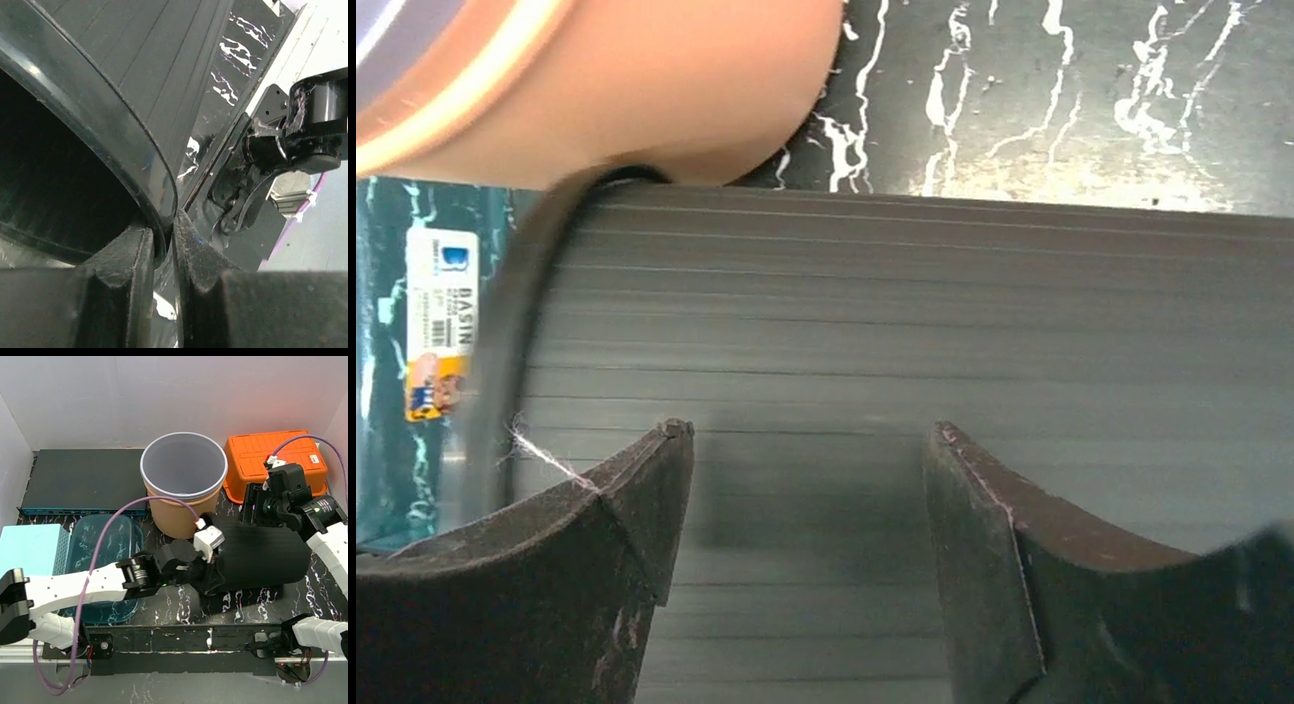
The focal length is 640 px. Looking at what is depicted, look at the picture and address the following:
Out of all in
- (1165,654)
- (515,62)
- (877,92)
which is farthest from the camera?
(877,92)

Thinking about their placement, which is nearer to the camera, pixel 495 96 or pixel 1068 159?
pixel 495 96

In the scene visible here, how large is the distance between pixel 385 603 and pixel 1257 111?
15.20 inches

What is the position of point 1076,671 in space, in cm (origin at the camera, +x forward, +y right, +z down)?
(6.1, 2.5, 3.1)

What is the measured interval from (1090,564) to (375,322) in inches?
21.22

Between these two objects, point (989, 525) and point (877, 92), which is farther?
point (877, 92)

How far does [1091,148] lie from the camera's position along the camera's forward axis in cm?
33.3

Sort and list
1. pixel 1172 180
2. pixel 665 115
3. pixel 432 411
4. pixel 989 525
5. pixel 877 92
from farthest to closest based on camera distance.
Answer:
pixel 432 411
pixel 877 92
pixel 1172 180
pixel 665 115
pixel 989 525

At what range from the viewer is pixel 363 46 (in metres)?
0.13

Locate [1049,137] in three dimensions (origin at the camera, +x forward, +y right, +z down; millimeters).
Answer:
(338, 121, -115)

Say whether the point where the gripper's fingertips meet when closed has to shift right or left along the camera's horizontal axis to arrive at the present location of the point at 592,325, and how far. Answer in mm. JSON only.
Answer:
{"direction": "left", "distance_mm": 63}

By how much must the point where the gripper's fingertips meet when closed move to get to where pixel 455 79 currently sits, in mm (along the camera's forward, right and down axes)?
(8, -86, -86)

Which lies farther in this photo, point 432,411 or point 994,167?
point 432,411

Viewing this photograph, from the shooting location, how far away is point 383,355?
0.45 m

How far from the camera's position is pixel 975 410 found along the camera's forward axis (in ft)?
0.59

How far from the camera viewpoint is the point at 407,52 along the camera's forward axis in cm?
13.7

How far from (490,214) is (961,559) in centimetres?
44.0

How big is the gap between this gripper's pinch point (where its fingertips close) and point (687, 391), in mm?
46

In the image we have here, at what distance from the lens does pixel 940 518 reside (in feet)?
0.43

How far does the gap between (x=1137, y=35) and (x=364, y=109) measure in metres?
0.33

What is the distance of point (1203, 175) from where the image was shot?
1.050 ft

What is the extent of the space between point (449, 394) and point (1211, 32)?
0.51m

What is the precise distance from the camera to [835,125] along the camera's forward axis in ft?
1.21

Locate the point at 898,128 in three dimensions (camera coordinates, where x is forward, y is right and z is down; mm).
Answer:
(360, 41, -126)

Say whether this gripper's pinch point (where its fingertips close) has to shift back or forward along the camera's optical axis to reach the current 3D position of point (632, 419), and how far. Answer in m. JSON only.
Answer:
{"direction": "forward", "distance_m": 0.028}

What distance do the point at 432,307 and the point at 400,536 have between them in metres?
0.20

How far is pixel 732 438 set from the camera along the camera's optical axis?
0.18m
